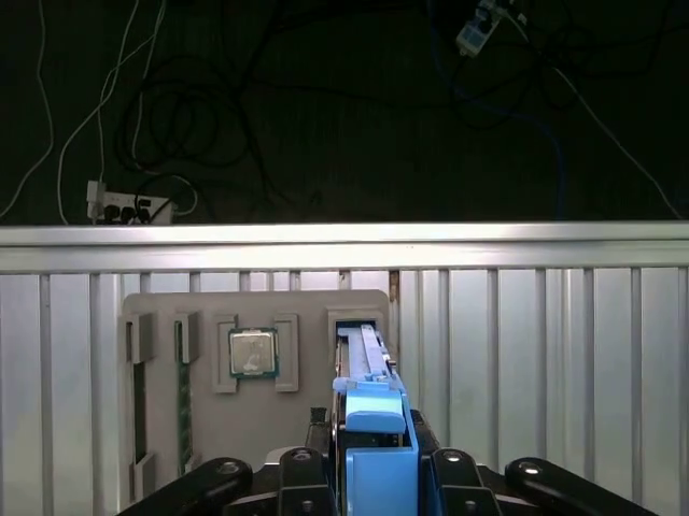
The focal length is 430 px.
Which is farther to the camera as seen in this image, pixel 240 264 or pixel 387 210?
pixel 387 210

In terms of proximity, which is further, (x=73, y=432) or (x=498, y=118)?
(x=498, y=118)

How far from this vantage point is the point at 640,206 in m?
1.211

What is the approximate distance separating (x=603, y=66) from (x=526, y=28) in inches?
9.66

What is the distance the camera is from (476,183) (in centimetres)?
119.5

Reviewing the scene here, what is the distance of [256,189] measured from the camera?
3.873ft

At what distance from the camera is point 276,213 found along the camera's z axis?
1.181m

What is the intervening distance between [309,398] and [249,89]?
3.470 feet

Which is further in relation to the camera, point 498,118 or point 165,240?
point 498,118

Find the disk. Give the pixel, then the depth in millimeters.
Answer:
[371,392], 139 millimeters

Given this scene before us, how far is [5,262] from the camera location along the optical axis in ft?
1.104

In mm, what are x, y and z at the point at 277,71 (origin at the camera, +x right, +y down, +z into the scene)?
(-187, -535, 1178)

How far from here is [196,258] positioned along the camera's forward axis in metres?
0.341

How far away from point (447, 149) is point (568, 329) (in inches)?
36.55

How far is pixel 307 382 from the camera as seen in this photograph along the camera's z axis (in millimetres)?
334

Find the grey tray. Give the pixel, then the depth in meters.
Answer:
(313, 310), 0.335 meters

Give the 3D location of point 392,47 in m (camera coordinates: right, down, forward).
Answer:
(0.134, -0.604, 1.181)

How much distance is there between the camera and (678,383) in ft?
1.145

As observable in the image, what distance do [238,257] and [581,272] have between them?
0.921 feet
